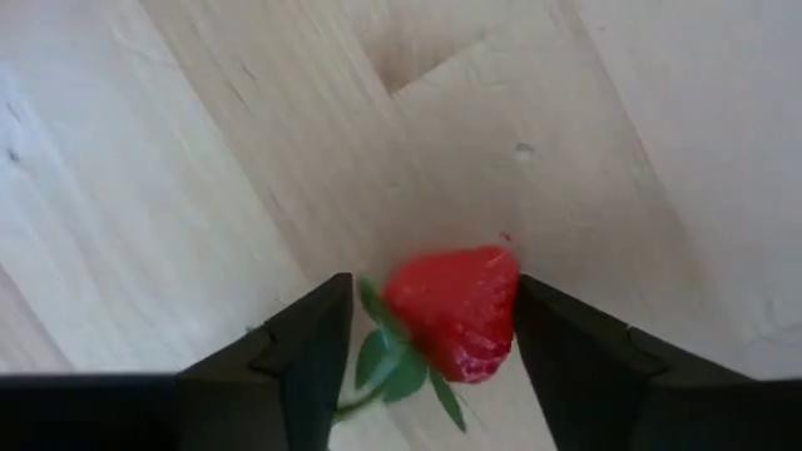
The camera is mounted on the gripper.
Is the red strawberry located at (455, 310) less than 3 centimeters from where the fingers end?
Yes.
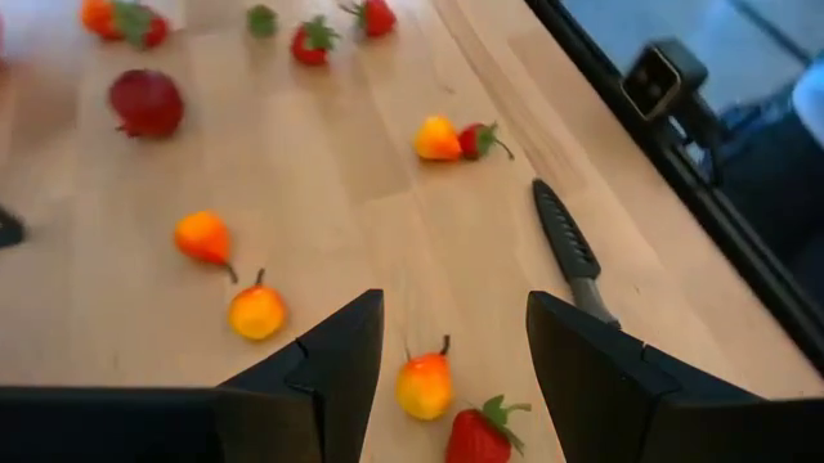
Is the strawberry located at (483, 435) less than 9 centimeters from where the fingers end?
No.
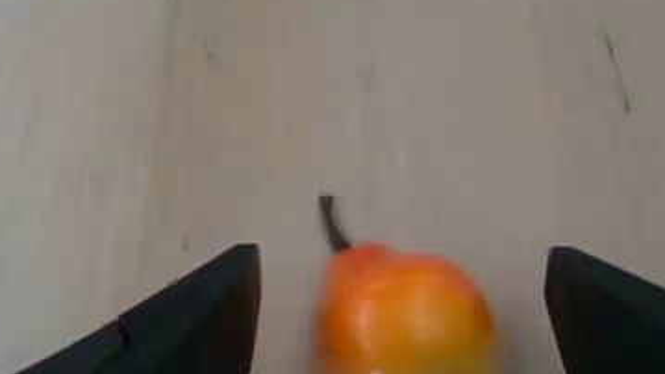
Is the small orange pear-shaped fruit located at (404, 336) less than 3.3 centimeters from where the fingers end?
Yes.
